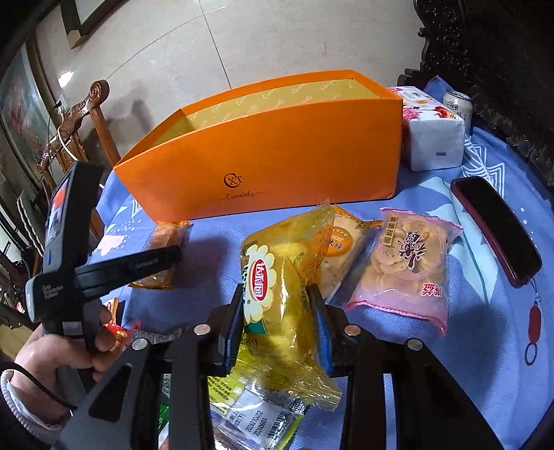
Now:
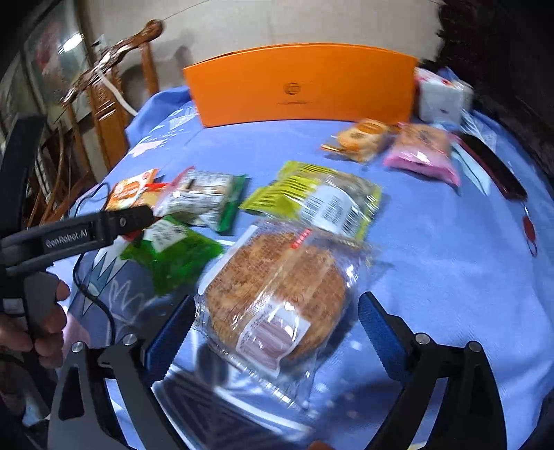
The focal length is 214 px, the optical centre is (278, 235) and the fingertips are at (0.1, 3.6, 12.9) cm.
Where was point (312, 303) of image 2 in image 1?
out of view
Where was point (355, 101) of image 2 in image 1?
[317, 183]
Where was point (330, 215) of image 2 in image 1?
[252, 428]
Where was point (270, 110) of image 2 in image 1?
[216, 206]
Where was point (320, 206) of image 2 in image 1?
[242, 420]
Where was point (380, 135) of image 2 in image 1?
[347, 254]
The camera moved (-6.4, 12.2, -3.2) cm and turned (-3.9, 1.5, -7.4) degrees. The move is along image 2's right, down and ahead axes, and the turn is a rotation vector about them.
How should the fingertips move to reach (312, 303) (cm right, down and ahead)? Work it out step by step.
In image 1: out of view, so can't triangulate
Depth ≈ 8.9 cm
Right of the camera = (x − centre x) × depth ÷ focal length = (312 − 278) × 8.9 ÷ 214 = 1.4 cm
Down from the camera = (y − centre y) × depth ÷ focal length = (303 − 235) × 8.9 ÷ 214 = 2.8 cm
Offset = (right, down, depth) − fingertips = (1.4, 2.8, 8.9) − (0.1, 3.6, 12.9) = (1.3, -0.8, -4.0) cm
If I closed now, would that point be between the fingertips? maybe
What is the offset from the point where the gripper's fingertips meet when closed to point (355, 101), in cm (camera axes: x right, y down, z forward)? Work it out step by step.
In image 1: (317, 183)
Lens distortion: too large to triangulate
Depth ≈ 23.9 cm
Right of the camera ≈ 10.6 cm
Down from the camera ≈ -18.4 cm
Offset = (right, down, depth) − fingertips = (10.6, -18.4, 23.9) − (0.1, 3.6, 12.9) = (10.5, -22.0, 11.0) cm
If I closed now, would that point be between the fingertips? no
